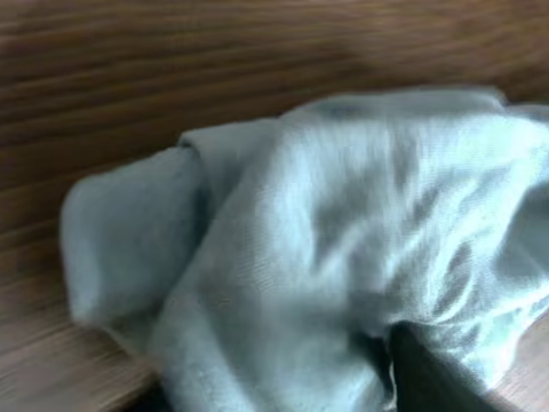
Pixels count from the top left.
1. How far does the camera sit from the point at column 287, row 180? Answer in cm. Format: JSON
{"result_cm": 8.5}
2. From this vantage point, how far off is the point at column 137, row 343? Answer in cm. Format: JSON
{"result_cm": 8.8}
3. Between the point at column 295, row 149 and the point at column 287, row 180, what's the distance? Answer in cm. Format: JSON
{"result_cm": 0.8}
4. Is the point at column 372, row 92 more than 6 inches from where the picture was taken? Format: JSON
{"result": false}
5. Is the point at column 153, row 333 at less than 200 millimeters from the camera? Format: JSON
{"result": true}
